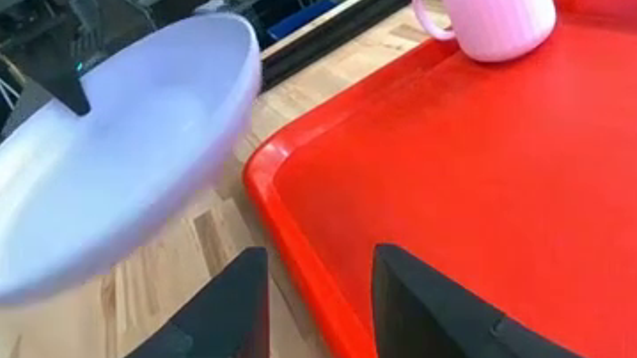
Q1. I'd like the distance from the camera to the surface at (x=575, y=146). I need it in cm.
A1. Around 39.2 centimetres.

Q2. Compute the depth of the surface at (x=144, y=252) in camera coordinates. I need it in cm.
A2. Somewhere near 54.6 centimetres.

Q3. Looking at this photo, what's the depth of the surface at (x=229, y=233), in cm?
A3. The camera is 50.7 centimetres from the surface at (x=229, y=233).

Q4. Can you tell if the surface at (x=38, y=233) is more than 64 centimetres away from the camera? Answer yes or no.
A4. No.

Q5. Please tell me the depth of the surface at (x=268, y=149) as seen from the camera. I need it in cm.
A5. The depth is 56.3 centimetres.

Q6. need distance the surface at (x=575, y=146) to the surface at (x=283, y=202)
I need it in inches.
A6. Best guess: 9.0 inches.

